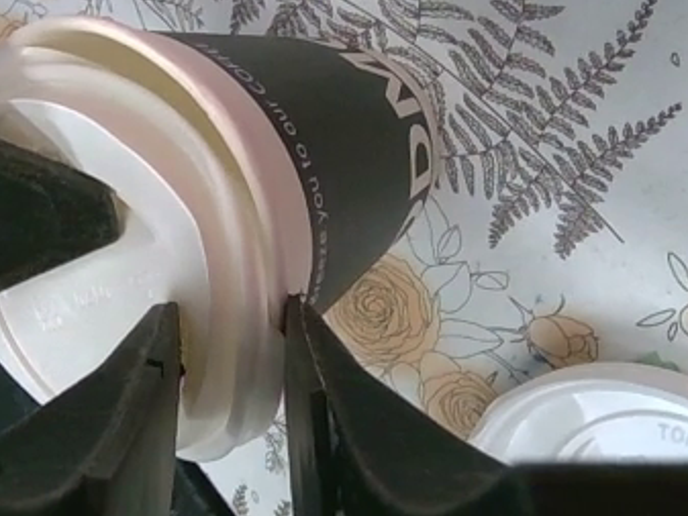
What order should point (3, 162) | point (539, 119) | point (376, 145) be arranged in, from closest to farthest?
point (3, 162) < point (376, 145) < point (539, 119)

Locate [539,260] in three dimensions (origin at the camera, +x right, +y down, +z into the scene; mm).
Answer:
(53, 0, 231)

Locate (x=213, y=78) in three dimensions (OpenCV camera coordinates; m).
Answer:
(-0.024, -0.032, 0.142)

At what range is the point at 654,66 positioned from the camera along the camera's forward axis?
0.663 feet

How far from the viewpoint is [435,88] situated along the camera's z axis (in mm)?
229

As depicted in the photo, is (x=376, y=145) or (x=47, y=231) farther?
(x=376, y=145)

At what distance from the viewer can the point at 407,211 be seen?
217 mm

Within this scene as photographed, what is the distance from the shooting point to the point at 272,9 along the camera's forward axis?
0.804 ft

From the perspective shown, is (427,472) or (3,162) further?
(3,162)

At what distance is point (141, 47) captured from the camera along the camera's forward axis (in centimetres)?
13.7

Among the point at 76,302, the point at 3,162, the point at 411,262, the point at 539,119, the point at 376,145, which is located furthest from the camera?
the point at 411,262

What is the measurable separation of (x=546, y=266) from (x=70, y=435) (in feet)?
0.558

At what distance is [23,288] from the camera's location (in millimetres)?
164

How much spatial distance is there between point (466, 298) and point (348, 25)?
88mm

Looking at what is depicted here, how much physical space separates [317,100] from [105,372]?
85 millimetres

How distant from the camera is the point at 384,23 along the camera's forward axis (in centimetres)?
23.0

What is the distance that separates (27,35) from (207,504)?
0.233 m

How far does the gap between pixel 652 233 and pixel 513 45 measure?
6.0 cm

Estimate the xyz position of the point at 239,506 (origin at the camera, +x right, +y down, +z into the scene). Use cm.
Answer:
(-4.1, 9.8, 31.7)

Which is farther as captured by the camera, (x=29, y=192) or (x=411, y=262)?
(x=411, y=262)

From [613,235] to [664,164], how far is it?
0.022 meters

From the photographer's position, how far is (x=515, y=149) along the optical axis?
224mm

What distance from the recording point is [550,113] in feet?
0.711
